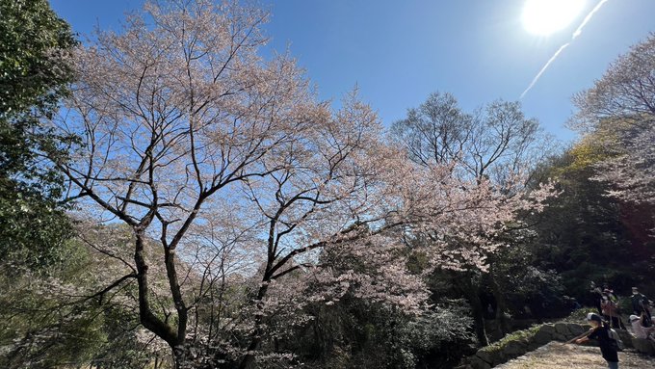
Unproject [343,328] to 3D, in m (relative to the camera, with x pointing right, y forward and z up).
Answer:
(0.49, 9.63, -4.45)

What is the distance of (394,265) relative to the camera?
6.11 m

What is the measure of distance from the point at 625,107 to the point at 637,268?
7.35 m

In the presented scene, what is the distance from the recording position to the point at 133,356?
738cm

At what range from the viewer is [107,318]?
8.44m

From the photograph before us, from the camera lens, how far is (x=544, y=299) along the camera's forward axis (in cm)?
1373

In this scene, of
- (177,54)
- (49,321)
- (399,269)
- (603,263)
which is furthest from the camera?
(603,263)

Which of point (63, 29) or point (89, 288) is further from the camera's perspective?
point (89, 288)

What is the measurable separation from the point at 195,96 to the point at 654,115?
1434 cm

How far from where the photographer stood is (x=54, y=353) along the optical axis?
8.43 metres

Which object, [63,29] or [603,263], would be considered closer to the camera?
[63,29]

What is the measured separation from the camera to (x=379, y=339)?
9453 mm

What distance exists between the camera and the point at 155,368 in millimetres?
8070

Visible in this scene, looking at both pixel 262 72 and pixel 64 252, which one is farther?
pixel 64 252

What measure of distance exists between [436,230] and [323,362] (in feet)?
18.1

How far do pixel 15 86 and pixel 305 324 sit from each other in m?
8.73

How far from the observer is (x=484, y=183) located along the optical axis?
5938 millimetres

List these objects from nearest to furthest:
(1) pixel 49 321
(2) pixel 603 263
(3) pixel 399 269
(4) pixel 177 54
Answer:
(4) pixel 177 54, (3) pixel 399 269, (1) pixel 49 321, (2) pixel 603 263

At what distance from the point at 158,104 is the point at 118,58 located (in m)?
0.92

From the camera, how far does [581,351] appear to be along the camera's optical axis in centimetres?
715

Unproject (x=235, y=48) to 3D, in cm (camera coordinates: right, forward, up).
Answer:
(-168, 567, 248)

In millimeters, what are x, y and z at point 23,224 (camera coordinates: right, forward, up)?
(-4430, 4527, -576)

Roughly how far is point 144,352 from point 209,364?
105 inches
